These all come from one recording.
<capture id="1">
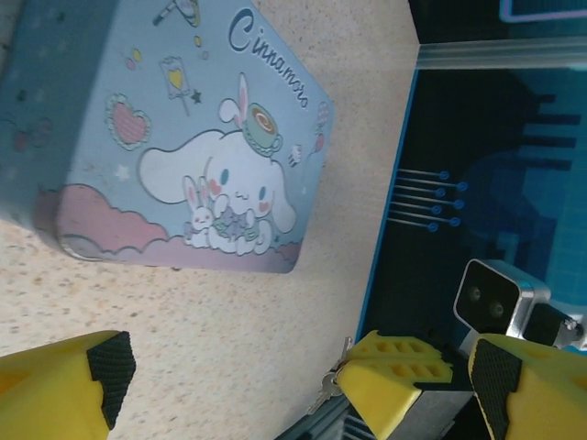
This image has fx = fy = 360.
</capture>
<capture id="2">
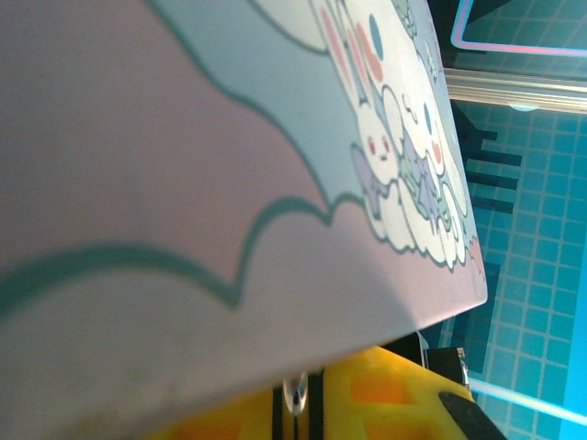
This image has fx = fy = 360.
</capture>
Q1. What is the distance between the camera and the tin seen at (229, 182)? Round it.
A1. 6 centimeters

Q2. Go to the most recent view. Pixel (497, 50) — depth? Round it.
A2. 58 centimeters

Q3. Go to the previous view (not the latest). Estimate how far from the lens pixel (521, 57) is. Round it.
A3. 69 centimeters

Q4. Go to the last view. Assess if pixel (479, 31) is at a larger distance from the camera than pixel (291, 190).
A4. yes

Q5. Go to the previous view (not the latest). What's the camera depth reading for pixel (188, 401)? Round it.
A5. 30 centimeters

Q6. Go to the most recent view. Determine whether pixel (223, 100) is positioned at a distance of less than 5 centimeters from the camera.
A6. no

